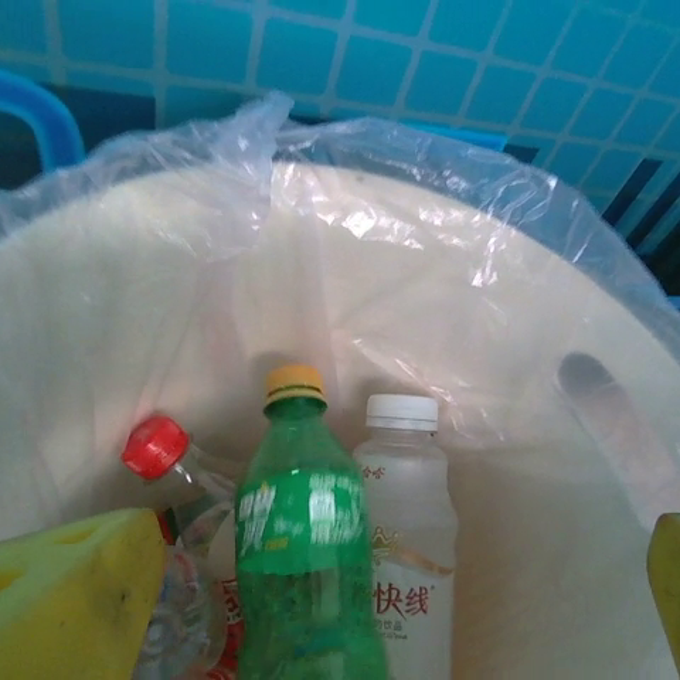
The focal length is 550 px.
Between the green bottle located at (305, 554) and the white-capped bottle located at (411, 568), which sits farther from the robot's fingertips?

white-capped bottle

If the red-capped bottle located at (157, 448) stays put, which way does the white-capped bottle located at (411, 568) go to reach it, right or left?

left

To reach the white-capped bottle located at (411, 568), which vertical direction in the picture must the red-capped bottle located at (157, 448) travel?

down

